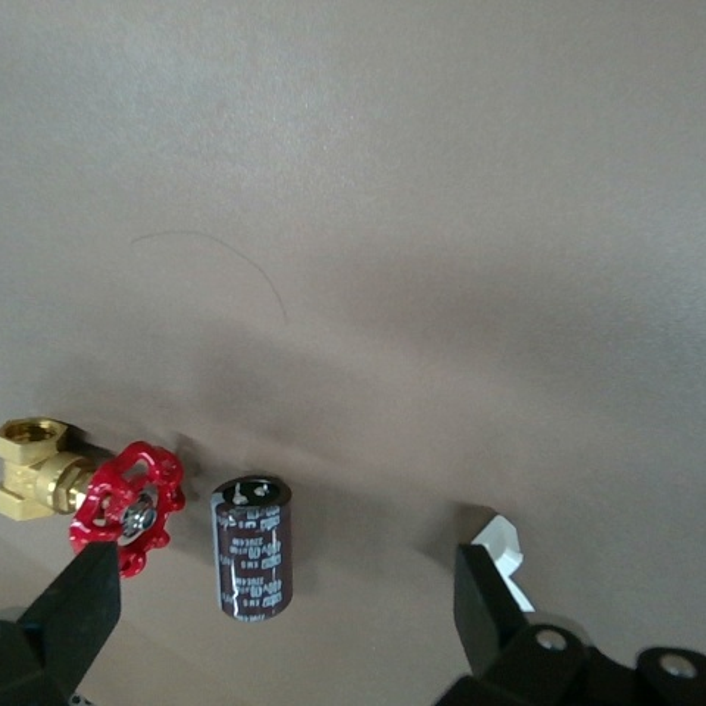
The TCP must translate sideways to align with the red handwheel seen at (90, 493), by 3 inches left.
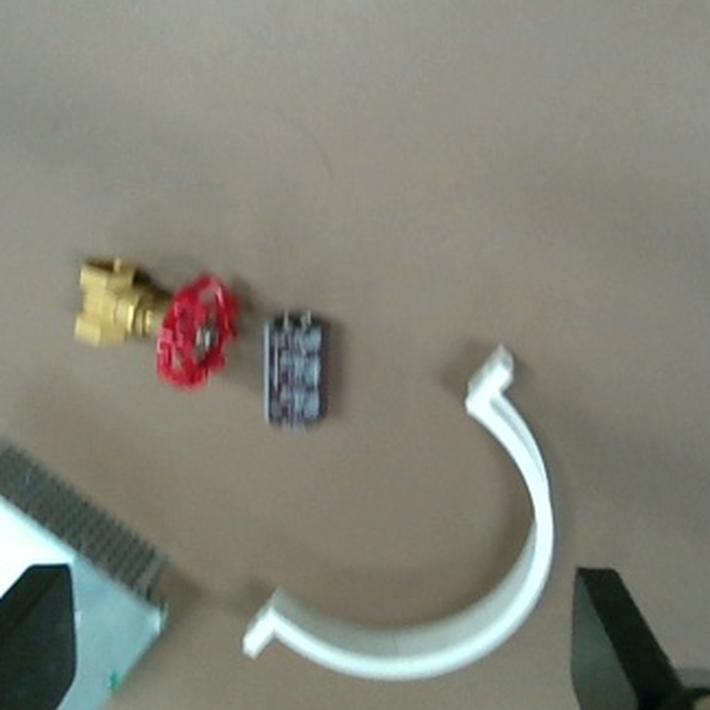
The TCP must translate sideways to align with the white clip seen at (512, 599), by 3 inches right.
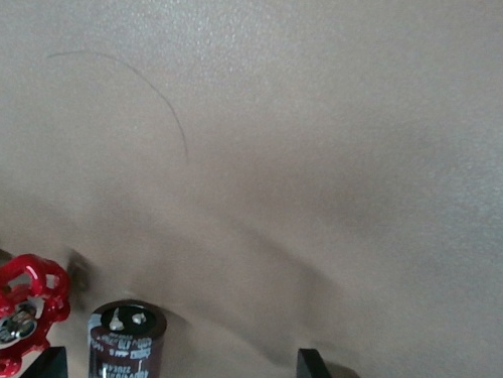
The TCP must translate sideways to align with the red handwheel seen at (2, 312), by 2 inches left.
